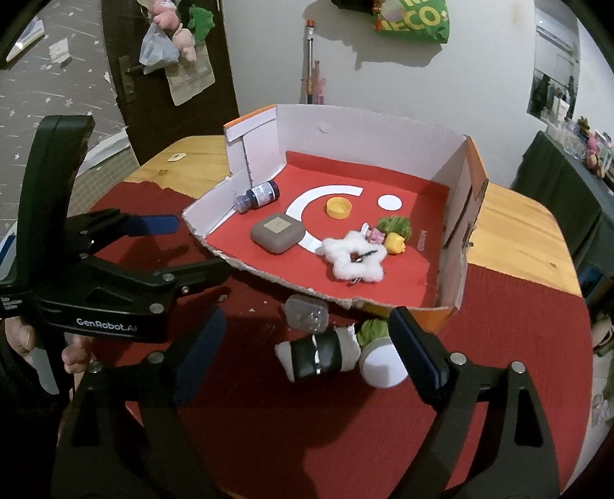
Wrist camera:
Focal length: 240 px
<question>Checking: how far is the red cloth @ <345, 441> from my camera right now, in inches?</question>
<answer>4.9 inches</answer>
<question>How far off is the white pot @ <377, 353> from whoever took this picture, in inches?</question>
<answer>5.8 inches</answer>
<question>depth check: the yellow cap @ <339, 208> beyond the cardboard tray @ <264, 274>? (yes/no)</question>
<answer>Yes</answer>
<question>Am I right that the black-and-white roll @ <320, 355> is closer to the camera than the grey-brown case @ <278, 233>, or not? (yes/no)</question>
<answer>Yes</answer>
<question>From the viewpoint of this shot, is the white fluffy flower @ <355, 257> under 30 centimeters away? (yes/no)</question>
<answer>Yes</answer>
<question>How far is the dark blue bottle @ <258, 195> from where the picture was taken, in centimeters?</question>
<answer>28.7 centimeters</answer>
